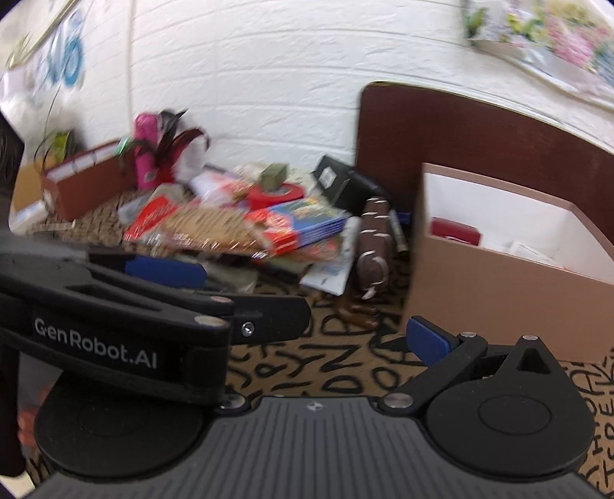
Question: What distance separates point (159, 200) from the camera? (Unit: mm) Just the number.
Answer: 351

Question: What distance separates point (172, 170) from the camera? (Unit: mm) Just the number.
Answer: 567

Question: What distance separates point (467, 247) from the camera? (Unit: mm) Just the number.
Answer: 205

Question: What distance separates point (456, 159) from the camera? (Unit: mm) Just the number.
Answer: 410

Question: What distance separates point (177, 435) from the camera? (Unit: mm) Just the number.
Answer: 43

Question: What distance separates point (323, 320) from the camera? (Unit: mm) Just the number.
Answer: 297

